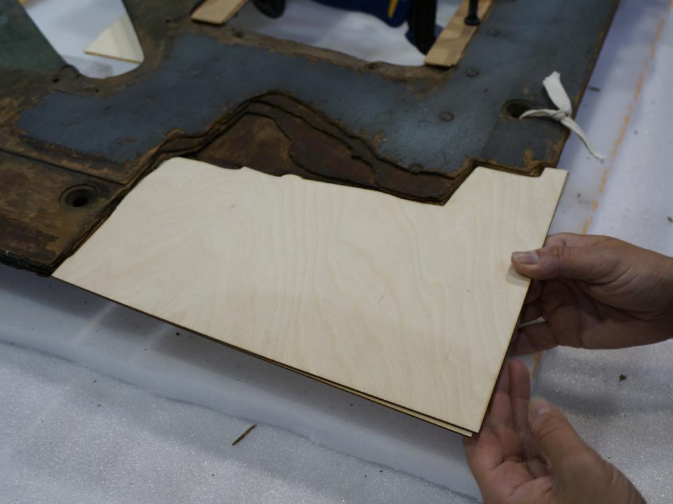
**300 mm: is the white fabric tie farther than that from the camera? Write 1 for yes and 0 for no.**
1

**Distance of the spot at pixel (320, 209) from the lens in millimetres? Leave out the unit.**
603

**Give me the depth of the spot at pixel (95, 166). (Unit: millimetres) Leave out the unit.**
636

